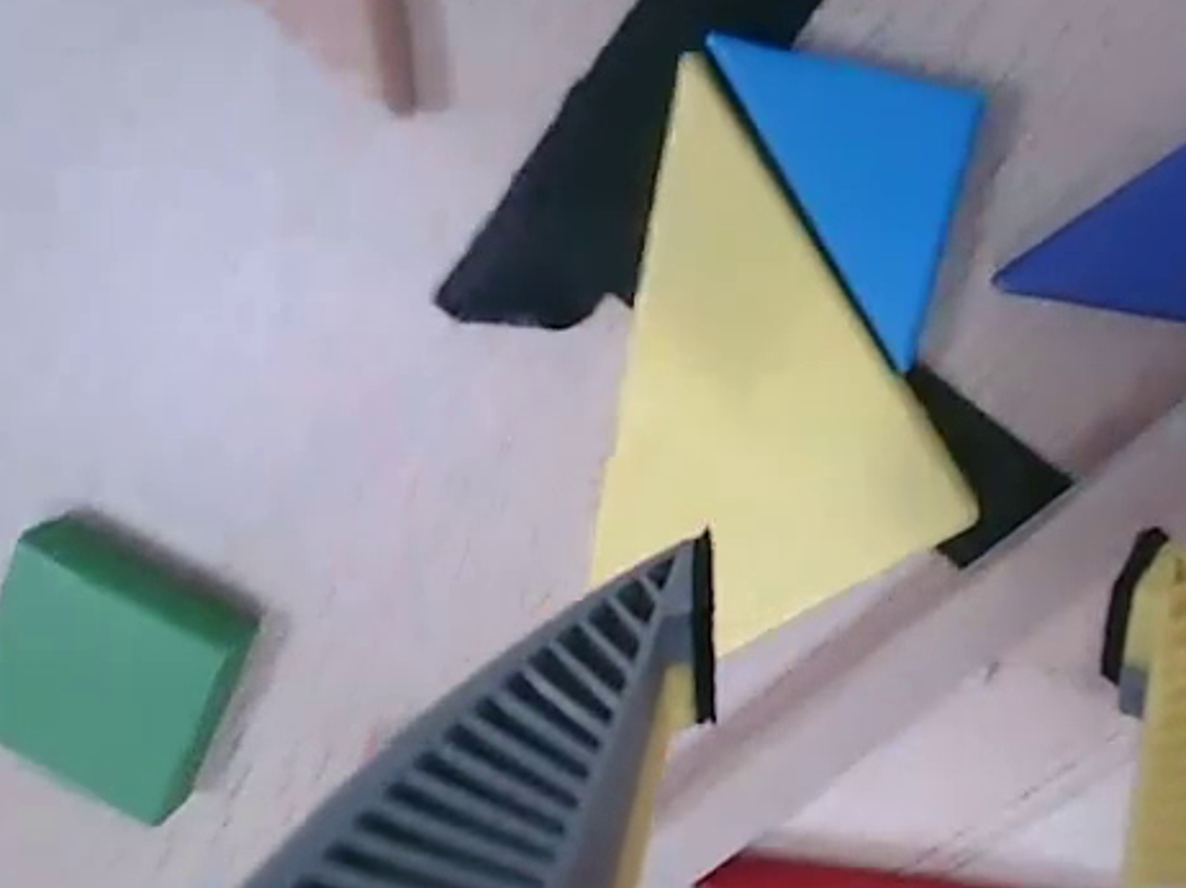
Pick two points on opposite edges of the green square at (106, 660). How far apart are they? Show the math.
Real span ~ 3.9 cm
Edges: (50, 774), (163, 547)
Span in pixels = sqrt((163 - 50)**2 + (774 - 547)**2) = 254 px
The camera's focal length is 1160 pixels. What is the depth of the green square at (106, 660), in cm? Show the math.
Depth = focal length * real span / span in pixels = 1160 * 3.9 / 254 = 17.8 cm
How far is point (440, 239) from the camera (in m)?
0.150
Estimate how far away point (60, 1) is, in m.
0.145
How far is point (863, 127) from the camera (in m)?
0.133
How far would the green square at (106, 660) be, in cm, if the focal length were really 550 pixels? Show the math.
Depth = focal length * real span / span in pixels = 550 * 3.9 / 254 = 8.4 cm
